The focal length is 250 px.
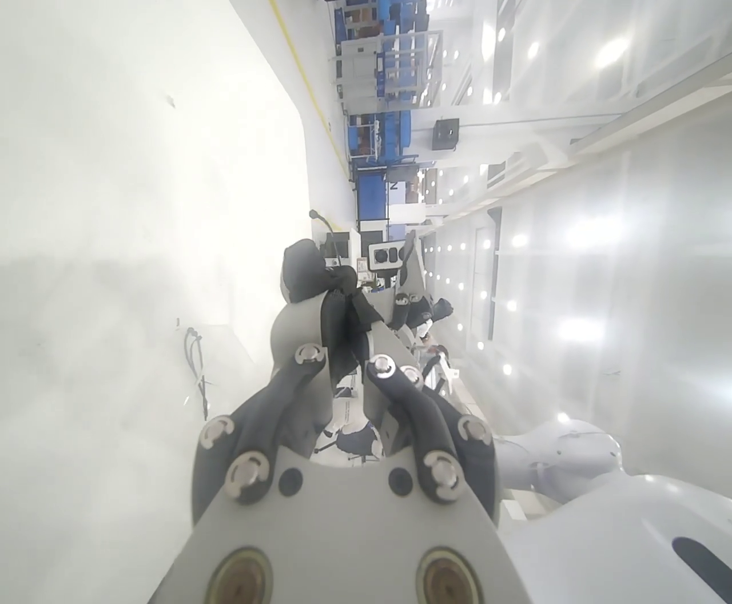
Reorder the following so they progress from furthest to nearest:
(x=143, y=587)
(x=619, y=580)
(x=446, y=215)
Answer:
(x=446, y=215) > (x=619, y=580) > (x=143, y=587)

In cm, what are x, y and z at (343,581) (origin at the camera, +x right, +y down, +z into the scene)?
(-0.1, 5.0, 4.5)

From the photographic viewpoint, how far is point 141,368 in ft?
0.686

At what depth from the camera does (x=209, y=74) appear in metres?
0.297

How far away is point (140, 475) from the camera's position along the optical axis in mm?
206

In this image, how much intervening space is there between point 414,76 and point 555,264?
4017mm

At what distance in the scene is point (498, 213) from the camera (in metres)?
5.546

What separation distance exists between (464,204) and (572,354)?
3.700 meters

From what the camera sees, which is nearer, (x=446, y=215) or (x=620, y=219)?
(x=620, y=219)

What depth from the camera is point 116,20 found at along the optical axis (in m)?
0.194

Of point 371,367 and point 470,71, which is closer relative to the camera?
point 371,367

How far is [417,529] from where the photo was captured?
0.169 feet

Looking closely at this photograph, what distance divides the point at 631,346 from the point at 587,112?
3.558 meters

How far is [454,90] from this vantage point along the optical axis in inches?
195.00

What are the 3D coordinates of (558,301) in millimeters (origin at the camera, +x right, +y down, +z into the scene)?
(3436, 19, 4251)

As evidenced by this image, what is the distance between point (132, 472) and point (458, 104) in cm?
666.6

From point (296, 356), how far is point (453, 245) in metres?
7.183

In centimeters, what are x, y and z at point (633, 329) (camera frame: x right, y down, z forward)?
(375.1, 38.9, 340.4)

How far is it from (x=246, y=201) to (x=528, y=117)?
597.8 centimetres

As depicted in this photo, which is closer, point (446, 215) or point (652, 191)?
point (652, 191)

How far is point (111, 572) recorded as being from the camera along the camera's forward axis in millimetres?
182

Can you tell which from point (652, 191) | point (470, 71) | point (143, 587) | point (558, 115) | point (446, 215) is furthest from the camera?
point (446, 215)

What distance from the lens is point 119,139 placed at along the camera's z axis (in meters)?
0.194
